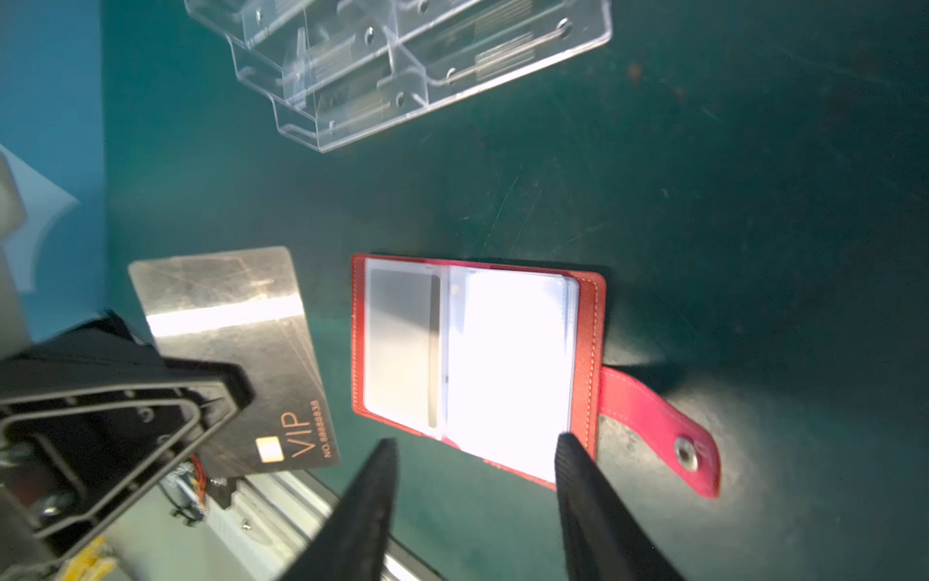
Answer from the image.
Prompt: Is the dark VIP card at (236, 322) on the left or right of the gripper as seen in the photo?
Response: left

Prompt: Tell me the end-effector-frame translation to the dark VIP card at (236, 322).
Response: left: 3.4 inches / up: 0.8 inches / forward: 1.5 inches

